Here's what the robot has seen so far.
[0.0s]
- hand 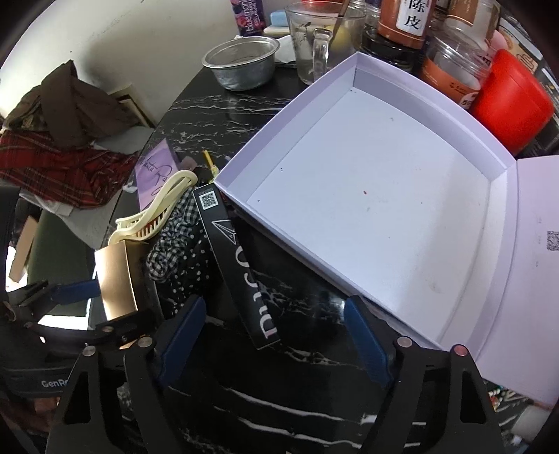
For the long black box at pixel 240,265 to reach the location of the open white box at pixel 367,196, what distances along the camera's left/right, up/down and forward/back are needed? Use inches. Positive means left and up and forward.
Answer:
(-4.0, +2.1, +1.4)
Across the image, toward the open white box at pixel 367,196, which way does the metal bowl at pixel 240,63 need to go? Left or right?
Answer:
right
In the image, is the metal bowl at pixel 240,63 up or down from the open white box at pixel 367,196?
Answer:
up
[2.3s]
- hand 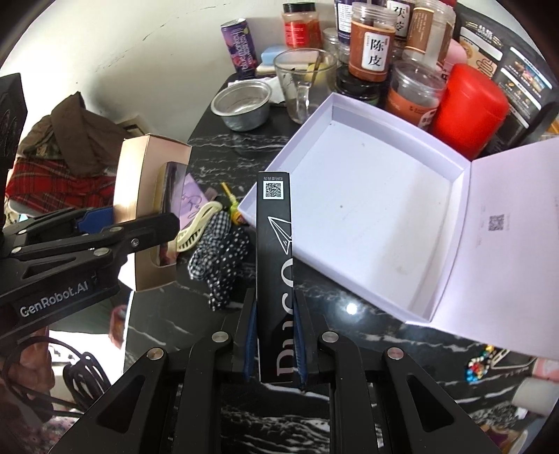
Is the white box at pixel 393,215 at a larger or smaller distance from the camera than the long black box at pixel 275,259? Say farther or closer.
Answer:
farther
